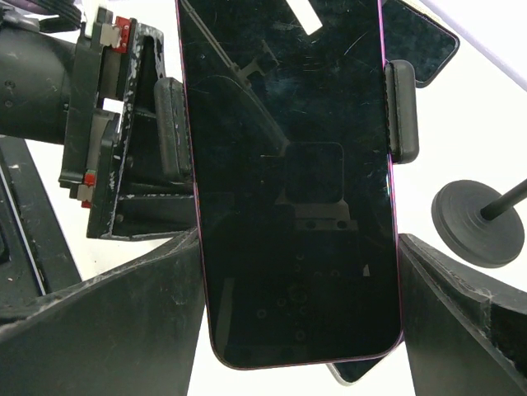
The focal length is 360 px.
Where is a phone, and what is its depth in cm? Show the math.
Position in the image: (283, 58)
Endpoints: (195, 186), (391, 169)
Apparent span = √((391 - 195)² + (186 - 169)²) = 197 px
Real span ≈ 6.4 cm
Depth = focal length · real span / apparent span = 360 · 6.4 / 197 = 11.7 cm
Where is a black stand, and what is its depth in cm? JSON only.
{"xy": [477, 222], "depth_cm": 40.1}
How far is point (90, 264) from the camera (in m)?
0.299
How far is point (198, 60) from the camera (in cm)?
11.1
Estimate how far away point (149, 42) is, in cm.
15.0
